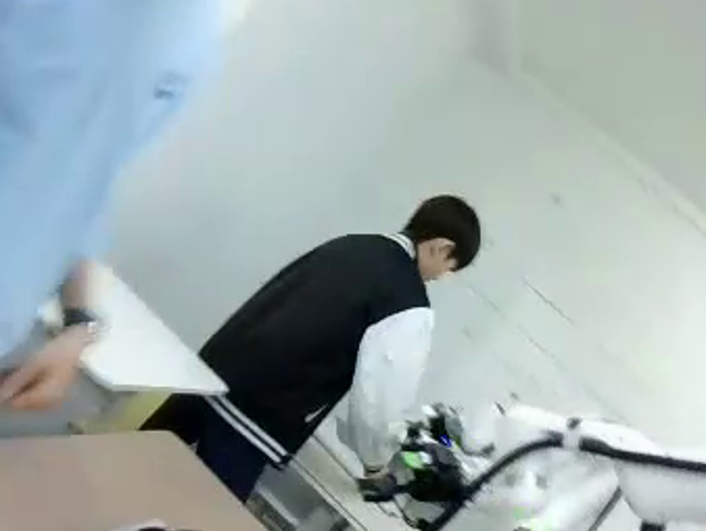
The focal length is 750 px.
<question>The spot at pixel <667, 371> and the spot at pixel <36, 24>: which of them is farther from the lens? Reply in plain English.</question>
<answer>The spot at pixel <667, 371> sits farther back.</answer>
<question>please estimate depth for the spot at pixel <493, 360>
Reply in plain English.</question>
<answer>Somewhere near 3.58 metres.</answer>
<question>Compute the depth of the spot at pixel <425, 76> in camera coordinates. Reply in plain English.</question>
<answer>Approximately 3.84 metres.</answer>
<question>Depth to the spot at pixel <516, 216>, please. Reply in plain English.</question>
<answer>It's about 3.70 metres away.</answer>
